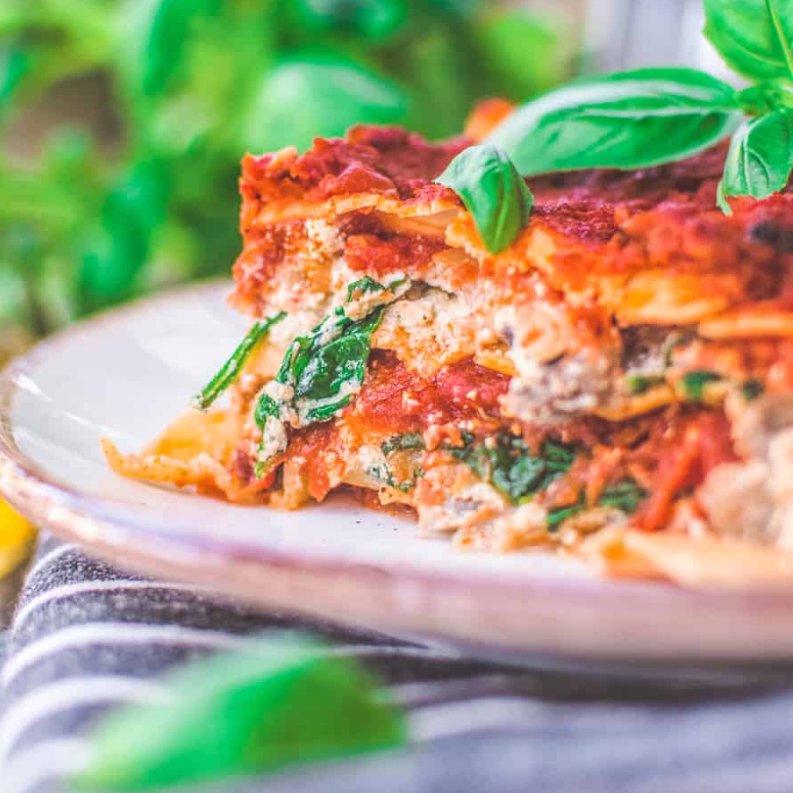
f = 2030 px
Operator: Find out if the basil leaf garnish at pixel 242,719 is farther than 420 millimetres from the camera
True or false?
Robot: false
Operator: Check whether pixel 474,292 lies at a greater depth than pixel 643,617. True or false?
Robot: true
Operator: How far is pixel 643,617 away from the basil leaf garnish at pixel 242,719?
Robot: 62 millimetres
